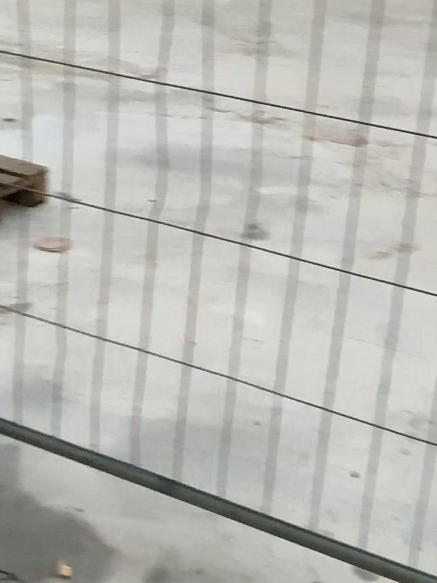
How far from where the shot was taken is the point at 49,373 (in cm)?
286

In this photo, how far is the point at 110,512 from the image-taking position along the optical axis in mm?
2313

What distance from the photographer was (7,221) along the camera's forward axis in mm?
3910

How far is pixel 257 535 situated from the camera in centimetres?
226

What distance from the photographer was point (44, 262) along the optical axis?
141 inches

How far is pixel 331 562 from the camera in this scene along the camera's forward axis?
2210 mm

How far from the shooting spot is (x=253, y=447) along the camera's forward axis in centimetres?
260

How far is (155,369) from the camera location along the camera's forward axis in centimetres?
292

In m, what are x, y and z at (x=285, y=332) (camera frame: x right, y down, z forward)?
(0.21, 0.13, 3.17)

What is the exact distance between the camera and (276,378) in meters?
2.91
